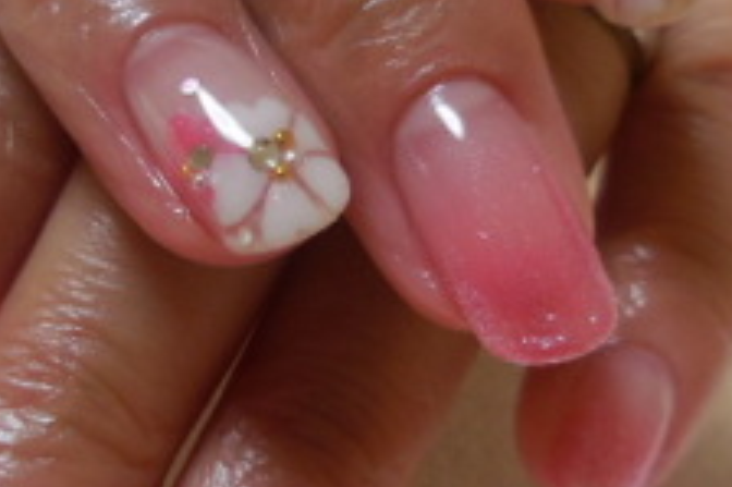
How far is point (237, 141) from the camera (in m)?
0.09
